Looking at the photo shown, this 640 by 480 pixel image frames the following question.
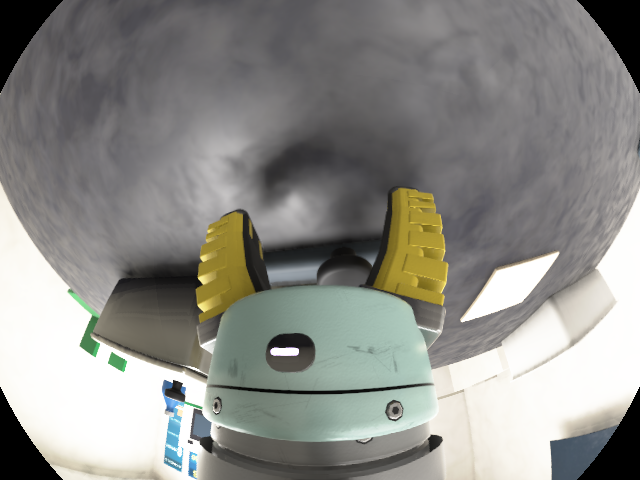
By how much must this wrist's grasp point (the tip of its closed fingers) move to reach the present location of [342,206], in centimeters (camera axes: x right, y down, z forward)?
(1.6, -1.6, 2.8)

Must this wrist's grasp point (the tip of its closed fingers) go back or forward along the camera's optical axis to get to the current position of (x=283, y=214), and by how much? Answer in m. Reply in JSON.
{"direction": "forward", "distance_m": 0.033}

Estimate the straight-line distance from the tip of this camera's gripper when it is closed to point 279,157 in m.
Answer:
0.050

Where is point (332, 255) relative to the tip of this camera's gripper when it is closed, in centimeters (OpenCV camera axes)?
(0.9, 1.8, 2.0)

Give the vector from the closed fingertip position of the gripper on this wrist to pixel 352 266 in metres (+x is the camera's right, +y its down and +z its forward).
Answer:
(0.018, 0.022, -0.003)

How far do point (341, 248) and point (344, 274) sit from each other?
23mm

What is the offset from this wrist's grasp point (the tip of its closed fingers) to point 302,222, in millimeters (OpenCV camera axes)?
(-12, -5, 38)

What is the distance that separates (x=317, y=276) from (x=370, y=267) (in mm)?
32

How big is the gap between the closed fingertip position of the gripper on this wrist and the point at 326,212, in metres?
0.034

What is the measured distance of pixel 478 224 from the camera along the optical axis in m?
0.155

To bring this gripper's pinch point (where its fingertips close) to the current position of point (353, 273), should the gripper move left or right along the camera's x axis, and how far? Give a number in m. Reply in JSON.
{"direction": "right", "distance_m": 0.019}

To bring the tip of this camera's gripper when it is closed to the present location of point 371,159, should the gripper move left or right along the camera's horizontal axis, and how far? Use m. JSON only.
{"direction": "right", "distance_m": 0.032}

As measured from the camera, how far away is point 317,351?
0.035 meters

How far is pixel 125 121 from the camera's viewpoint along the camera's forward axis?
8.9cm

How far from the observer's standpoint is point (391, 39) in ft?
0.235

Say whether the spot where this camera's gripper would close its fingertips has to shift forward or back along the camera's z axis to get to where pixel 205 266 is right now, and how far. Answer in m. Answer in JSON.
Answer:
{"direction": "back", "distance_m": 0.035}

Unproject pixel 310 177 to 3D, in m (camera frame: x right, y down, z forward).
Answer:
(-0.006, -0.040, 0.131)

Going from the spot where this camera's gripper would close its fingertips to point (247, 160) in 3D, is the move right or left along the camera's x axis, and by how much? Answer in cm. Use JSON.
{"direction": "left", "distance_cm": 4.5}

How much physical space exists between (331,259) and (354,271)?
0.58 inches

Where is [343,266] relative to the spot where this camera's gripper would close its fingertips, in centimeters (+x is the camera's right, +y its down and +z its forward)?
(1.3, 2.2, -0.3)
